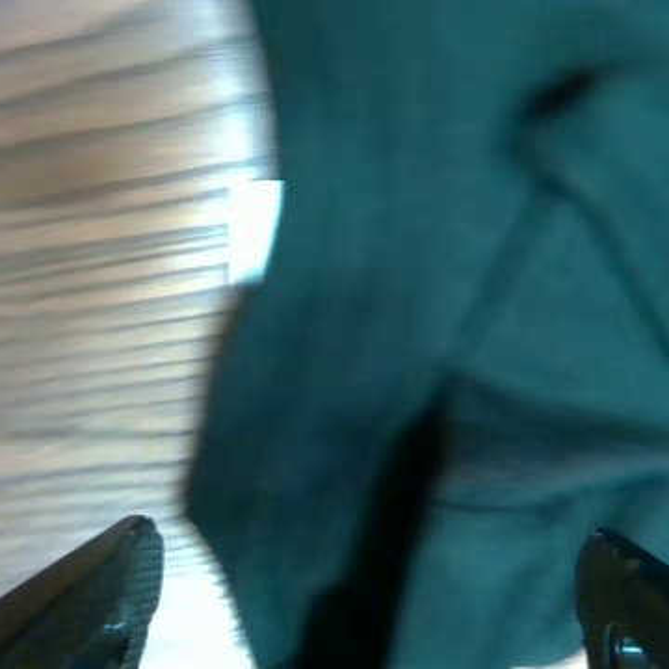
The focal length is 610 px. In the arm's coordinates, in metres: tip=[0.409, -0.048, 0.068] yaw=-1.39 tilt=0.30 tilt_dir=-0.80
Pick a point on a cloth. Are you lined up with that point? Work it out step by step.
Cloth: at (621, 248)
Where the gripper would land: (301, 383)
Error right in the image ≈ 0.093 m
Error up in the image ≈ 0.036 m
Image right, in the arm's axes = (cos(yaw), sin(yaw)) = (cos(-1.39), sin(-1.39)) = (0.180, -0.984)
Image up, in the arm's axes = (-sin(yaw), cos(yaw)) = (0.984, 0.180)
Move = error right * image right + error up * image up = 0.093 * (0.180, -0.984) + 0.036 * (0.984, 0.180) = (0.052, -0.085) m
Goal = tip + move = (0.409, -0.048) + (0.052, -0.085) = (0.461, -0.133) m
Distance to move = sqrt(0.052^2 + (-0.085)^2) = 0.100 m
Lined up (within 0.02 m)? 0.100 >= 0.02, so no
